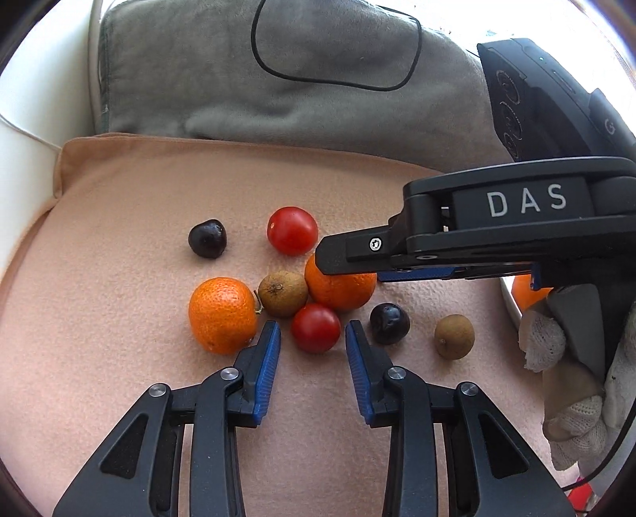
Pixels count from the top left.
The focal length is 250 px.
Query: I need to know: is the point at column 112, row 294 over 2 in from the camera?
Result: yes
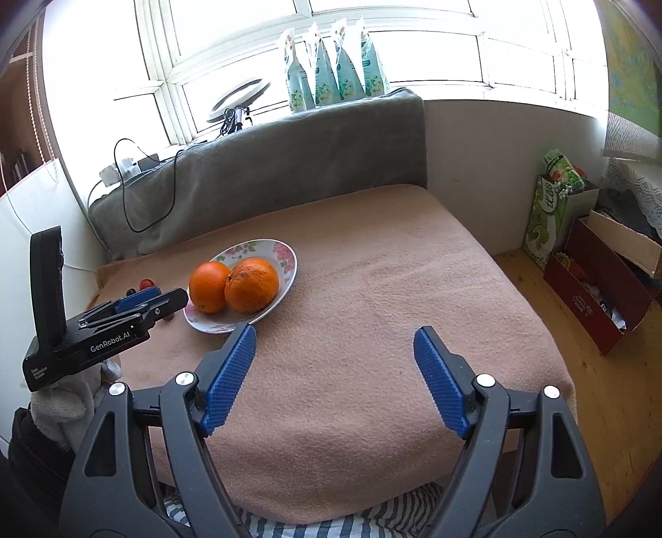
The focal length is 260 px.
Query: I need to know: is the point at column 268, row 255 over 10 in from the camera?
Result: yes
